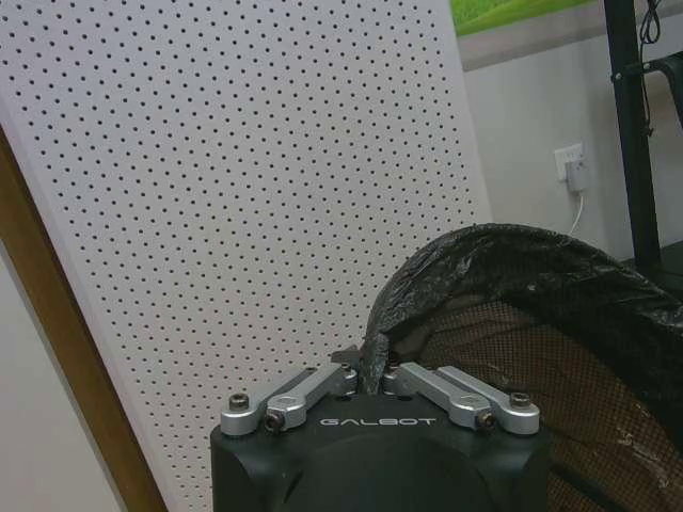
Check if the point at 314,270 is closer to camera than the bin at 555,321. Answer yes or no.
no
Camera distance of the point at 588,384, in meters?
It's 0.285 m away.
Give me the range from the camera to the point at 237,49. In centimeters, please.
Estimated at 48.0 cm.
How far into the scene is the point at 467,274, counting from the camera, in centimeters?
Its depth is about 25.9 cm.
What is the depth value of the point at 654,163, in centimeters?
Close to 118.8 cm.
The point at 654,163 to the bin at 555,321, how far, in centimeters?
Around 121.9 cm, point to point.
